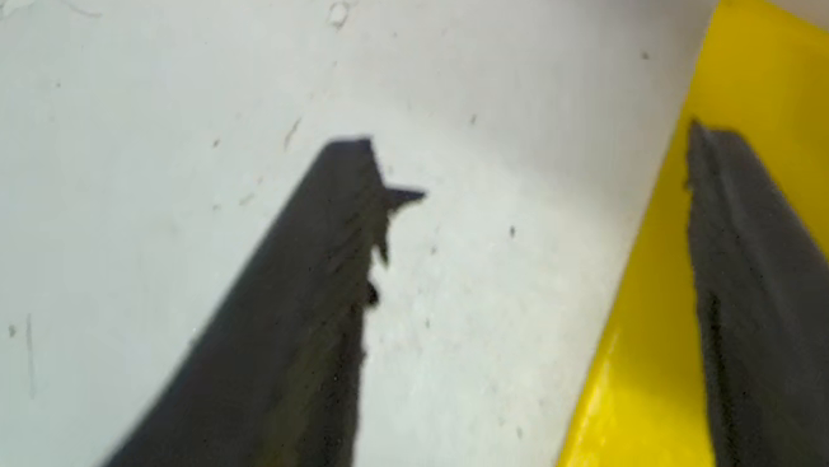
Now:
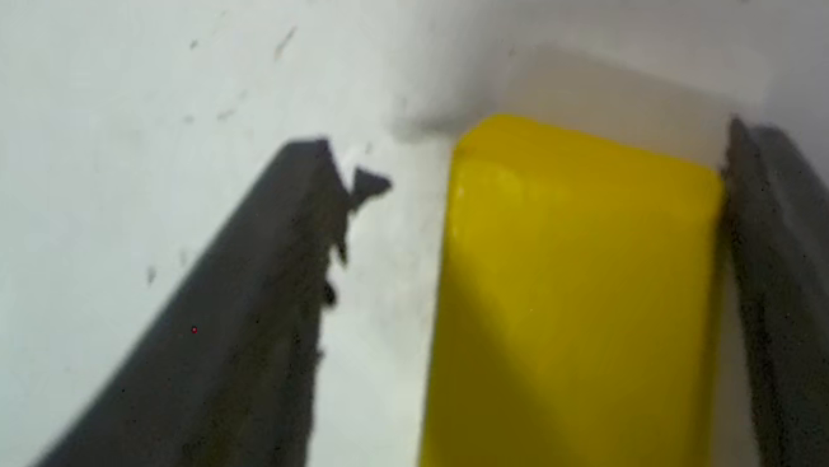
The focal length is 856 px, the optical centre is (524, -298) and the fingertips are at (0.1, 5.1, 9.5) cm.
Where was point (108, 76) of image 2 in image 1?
[145, 179]
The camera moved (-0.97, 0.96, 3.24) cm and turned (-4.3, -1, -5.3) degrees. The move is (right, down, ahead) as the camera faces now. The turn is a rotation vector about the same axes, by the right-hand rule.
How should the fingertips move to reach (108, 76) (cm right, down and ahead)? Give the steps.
Same point in image 1: (145, 179)
Lens distortion: small
With the camera's turn undone = (145, 179) rotated by (4.3, 1, 5.3) degrees = (138, 61)
Parallax in x = 138 - 108 = 30 px
Pixels from centre = 138 - 524 = -386 px
Depth = (focal length · move right - pixels from centre · move ahead) / parallax = (856 · (-0.97) - (-386) · 3.24) / 30 = (-830.32 - (-1250.64)) / 30 = 420.32 / 30 = 14.0 cm
Right of the camera ≈ -6.8 cm
Down from the camera ≈ 5.7 cm
Offset = (right, down, depth) - fingertips = (-6.8, 5.7, 14.0) - (0.1, 5.1, 9.5) = (-6.9, 0.6, 4.5) cm
Would the fingertips close on that exact spot? no
